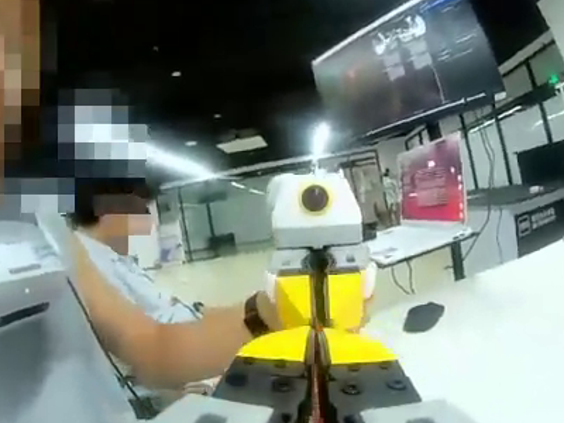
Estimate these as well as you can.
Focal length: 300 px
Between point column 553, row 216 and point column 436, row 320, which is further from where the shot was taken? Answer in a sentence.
Point column 553, row 216 is deeper.
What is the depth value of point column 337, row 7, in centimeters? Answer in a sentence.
It's 210 cm away.
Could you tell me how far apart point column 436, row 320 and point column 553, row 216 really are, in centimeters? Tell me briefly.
Straight line: 224 cm.
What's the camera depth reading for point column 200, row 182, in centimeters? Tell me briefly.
Looks like 506 cm.
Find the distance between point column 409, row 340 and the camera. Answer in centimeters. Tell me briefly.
45 cm from the camera.
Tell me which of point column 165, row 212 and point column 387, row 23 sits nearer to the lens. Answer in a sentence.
Point column 387, row 23 is nearer.
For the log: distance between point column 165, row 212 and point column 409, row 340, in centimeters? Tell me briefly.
About 522 cm apart.
